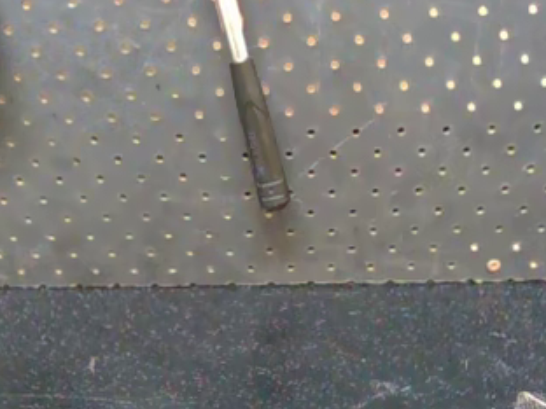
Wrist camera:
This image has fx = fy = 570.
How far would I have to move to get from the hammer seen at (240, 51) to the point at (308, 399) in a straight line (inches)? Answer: Somewhere around 7.4 inches.
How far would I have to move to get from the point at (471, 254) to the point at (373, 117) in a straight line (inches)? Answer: Somewhere around 4.3 inches.
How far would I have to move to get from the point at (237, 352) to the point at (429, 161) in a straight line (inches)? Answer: Somewhere around 6.2 inches.
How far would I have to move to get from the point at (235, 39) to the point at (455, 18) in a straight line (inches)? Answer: Somewhere around 4.6 inches.
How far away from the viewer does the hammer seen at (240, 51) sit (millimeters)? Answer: The hammer seen at (240, 51) sits about 310 millimeters away.
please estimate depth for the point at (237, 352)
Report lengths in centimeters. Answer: I'd say 32.4 centimeters.
